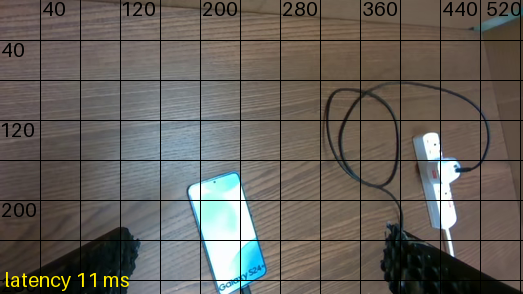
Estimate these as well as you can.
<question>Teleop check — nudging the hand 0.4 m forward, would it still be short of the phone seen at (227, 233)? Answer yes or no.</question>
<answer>No</answer>
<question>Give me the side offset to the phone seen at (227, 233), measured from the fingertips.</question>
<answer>Left 0.048 m</answer>
